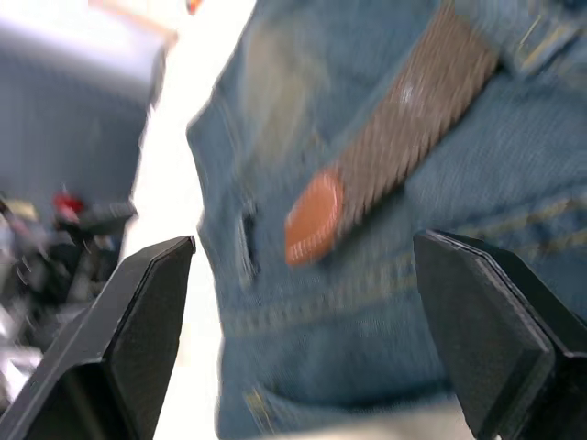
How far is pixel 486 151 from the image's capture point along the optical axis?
0.337 ft

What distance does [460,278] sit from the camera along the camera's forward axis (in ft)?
0.25

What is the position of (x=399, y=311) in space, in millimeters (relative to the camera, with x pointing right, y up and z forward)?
(34, -30, 115)

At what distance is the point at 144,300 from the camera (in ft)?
0.22

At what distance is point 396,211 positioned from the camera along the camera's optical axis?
12.3 centimetres

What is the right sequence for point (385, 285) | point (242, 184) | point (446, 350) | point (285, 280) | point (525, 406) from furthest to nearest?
point (242, 184)
point (285, 280)
point (385, 285)
point (446, 350)
point (525, 406)

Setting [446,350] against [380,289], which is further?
[380,289]

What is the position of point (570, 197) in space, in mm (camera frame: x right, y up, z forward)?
(67, 5, 85)

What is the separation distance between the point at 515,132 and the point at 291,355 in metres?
0.12

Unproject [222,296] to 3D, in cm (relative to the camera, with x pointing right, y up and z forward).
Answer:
(-4.5, -5.0, 22.5)

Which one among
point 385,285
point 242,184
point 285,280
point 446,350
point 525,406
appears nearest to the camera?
point 525,406

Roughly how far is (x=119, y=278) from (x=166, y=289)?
0.01 meters

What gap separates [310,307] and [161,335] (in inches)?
3.46

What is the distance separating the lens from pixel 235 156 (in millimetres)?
284

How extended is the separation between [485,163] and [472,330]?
5.2cm

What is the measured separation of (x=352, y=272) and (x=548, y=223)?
66 mm

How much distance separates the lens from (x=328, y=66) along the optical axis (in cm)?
19.8

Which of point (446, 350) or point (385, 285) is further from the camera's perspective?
point (385, 285)

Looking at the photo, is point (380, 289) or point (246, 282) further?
point (246, 282)

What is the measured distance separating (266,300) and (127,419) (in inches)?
4.81

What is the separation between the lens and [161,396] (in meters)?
0.08

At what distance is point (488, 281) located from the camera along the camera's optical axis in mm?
68

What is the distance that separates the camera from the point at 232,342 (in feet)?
0.66
